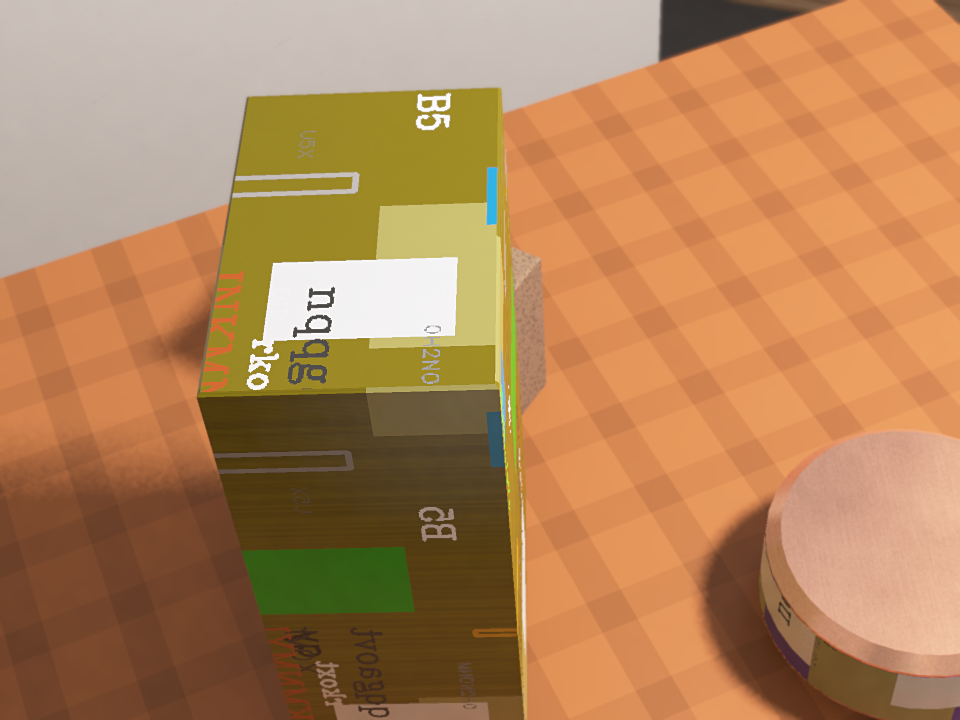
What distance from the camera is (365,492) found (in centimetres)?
36.7

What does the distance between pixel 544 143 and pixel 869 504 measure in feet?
0.736

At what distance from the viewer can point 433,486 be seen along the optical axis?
36.5 cm

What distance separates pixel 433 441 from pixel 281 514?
0.045 meters

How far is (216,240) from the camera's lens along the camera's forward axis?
0.610 metres

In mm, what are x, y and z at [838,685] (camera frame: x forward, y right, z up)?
(458, 101, -91)

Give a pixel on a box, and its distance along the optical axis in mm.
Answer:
[375, 402], 343 mm

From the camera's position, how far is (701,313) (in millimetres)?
571

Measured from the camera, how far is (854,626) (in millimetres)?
445

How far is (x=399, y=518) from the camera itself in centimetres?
37.4

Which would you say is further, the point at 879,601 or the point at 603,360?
the point at 603,360

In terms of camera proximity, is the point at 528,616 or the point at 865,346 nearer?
the point at 528,616

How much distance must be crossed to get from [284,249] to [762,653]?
0.203 metres

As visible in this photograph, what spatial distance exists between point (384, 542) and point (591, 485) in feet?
0.508

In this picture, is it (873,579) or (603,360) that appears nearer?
(873,579)

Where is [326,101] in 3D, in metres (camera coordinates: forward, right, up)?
(0.402, -0.038, 0.064)

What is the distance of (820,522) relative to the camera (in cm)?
46.8

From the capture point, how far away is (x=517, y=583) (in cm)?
42.0
